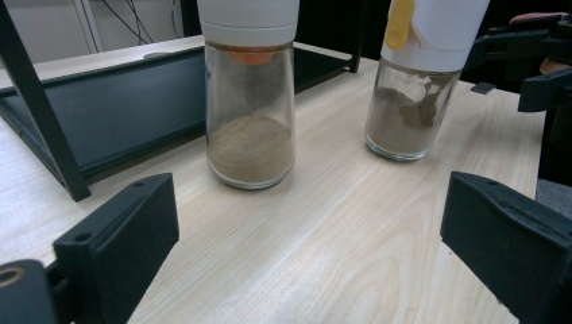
Question: the depth at the black two-level metal rack @ (101, 115)?
Answer: 10.9 inches

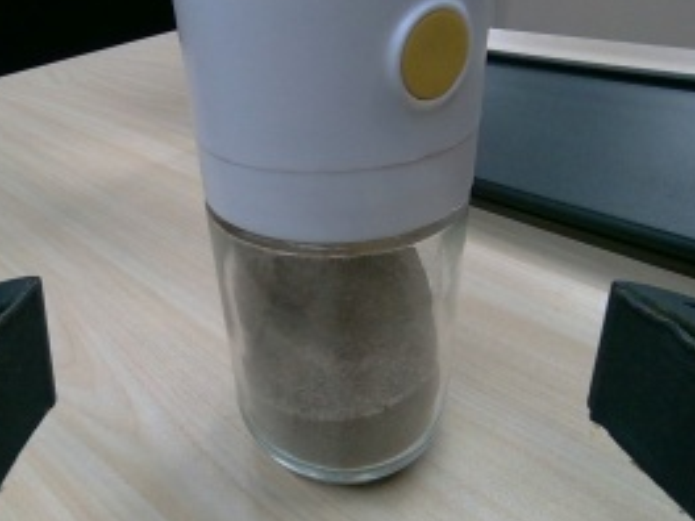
Question: the depth at the point at (656, 188)?
Answer: 10.8 inches

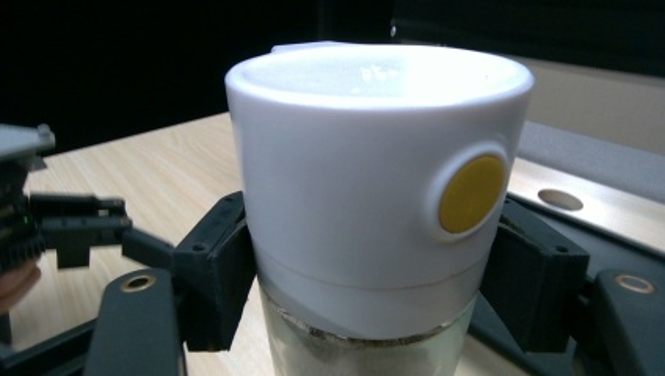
Question: the depth at the jar @ (369, 180)?
Answer: 1.9 inches

